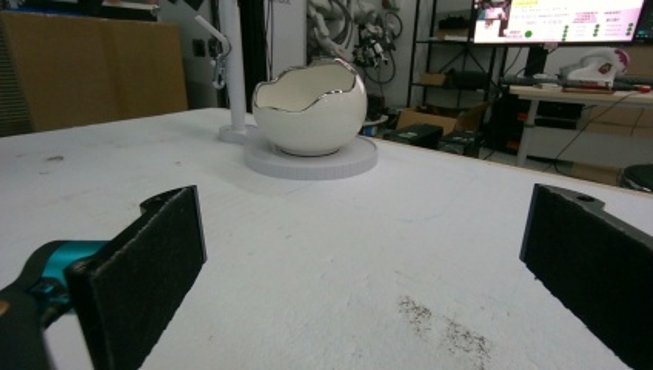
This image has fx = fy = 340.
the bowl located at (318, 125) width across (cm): 12
